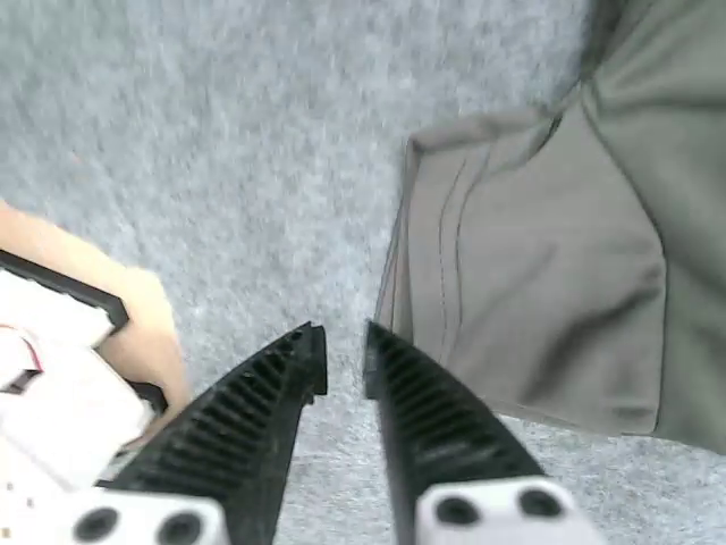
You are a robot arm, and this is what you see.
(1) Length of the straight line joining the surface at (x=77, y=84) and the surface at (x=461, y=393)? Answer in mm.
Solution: approximately 154 mm
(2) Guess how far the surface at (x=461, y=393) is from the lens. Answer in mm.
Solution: approximately 103 mm
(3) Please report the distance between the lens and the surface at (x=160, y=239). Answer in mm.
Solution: approximately 198 mm
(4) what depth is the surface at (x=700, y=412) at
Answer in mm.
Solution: approximately 183 mm
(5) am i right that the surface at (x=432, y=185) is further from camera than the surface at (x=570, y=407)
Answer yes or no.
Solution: no
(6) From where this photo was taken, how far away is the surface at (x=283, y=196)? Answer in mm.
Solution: approximately 180 mm
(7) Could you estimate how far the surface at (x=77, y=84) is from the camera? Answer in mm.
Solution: approximately 168 mm
